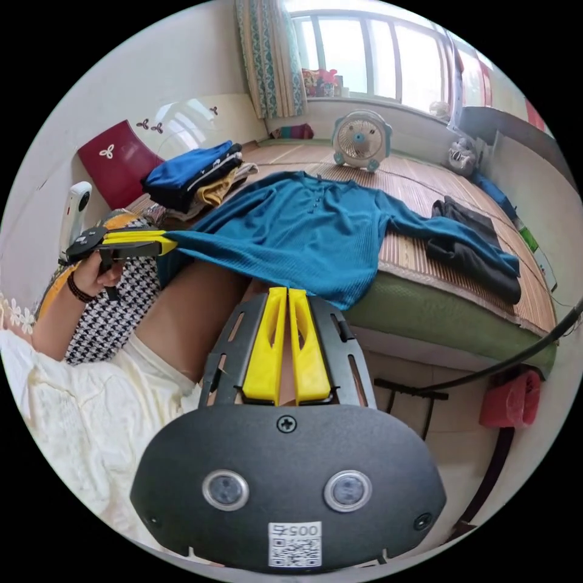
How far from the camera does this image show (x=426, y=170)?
692 millimetres

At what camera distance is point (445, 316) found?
0.861 ft

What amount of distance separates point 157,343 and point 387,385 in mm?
719

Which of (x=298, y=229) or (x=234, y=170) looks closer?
(x=298, y=229)

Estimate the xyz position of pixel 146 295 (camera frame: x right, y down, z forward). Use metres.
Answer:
(-0.509, 0.004, 0.461)

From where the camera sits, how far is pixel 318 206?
0.43 m

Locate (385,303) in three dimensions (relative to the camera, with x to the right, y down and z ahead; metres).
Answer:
(0.184, 0.018, 0.313)

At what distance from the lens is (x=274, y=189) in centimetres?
47.6

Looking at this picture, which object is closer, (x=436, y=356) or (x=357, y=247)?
(x=357, y=247)

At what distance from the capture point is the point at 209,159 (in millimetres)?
422

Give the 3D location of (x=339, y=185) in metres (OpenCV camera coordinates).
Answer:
(0.154, -0.360, 0.491)

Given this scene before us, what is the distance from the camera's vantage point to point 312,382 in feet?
0.21

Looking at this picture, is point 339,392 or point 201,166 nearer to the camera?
point 339,392

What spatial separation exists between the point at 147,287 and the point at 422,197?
3.357ft

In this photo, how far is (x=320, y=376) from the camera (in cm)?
6.5

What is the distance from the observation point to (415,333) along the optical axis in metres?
0.31

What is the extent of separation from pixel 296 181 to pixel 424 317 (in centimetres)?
55.9

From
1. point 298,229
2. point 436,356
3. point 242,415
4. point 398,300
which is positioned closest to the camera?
point 242,415

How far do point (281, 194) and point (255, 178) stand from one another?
26.6 centimetres

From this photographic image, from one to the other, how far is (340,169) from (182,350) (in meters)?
0.85

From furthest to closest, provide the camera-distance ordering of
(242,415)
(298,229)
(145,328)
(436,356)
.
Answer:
(436,356) > (298,229) > (145,328) > (242,415)

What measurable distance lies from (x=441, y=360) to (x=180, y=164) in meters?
1.20

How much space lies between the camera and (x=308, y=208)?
1.410 feet
